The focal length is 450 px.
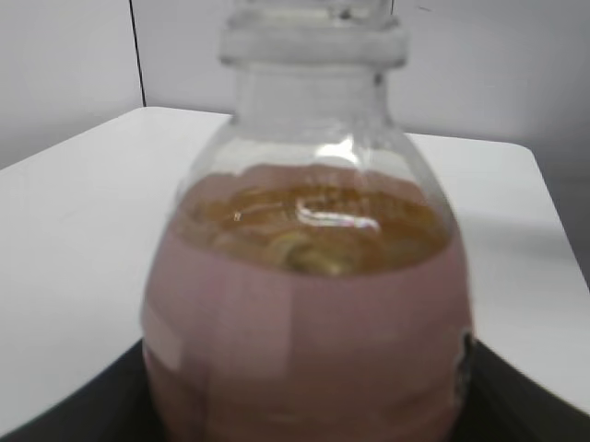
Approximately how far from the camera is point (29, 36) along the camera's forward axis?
0.544m

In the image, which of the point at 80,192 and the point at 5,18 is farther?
the point at 5,18

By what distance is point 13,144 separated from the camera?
0.552 m

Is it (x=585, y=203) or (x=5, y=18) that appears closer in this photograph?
(x=5, y=18)

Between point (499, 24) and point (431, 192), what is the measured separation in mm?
241

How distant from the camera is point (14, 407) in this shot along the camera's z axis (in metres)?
0.215

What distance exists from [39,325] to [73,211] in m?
0.154

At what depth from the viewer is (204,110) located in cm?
70.0

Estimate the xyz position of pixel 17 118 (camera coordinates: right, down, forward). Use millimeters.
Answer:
(-333, -105, 549)

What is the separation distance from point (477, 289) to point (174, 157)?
35.4 centimetres

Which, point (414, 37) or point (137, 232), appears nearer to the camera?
point (137, 232)

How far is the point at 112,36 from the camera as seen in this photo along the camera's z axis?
654mm

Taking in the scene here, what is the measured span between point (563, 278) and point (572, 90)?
0.318m

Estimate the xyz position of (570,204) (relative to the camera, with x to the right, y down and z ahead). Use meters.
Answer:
(0.363, -0.002, 0.605)

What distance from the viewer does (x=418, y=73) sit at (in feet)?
1.926

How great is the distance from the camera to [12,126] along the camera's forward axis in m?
0.546

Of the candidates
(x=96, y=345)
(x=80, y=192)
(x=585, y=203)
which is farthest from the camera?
(x=585, y=203)

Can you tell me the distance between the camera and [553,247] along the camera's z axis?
36.7cm

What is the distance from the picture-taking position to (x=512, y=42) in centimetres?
54.1

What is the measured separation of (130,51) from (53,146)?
0.716 feet

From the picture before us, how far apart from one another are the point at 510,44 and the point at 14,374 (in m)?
0.576

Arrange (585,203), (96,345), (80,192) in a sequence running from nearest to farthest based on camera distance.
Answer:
(96,345) → (80,192) → (585,203)

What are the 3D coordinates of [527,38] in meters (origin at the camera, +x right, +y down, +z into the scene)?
(0.272, -0.196, 0.535)
